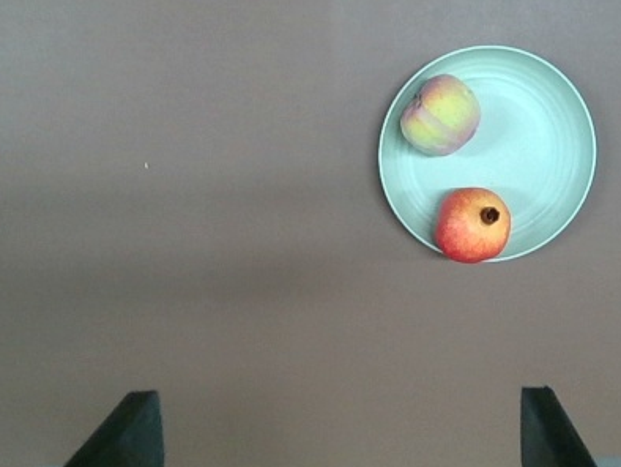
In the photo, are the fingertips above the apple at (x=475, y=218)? No.
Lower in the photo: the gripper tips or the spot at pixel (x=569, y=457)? The spot at pixel (x=569, y=457).
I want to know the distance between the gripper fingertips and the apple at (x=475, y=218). Around 17.3 inches.
